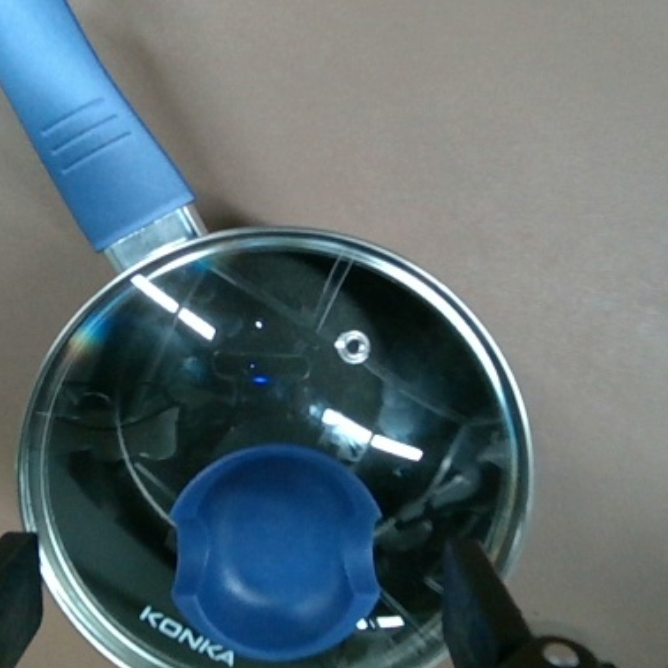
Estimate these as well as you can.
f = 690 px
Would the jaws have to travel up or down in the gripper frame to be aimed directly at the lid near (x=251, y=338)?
up
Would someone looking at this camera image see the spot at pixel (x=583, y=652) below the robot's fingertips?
yes
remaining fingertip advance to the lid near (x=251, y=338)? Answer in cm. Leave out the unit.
6.3
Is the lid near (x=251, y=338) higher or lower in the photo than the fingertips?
higher
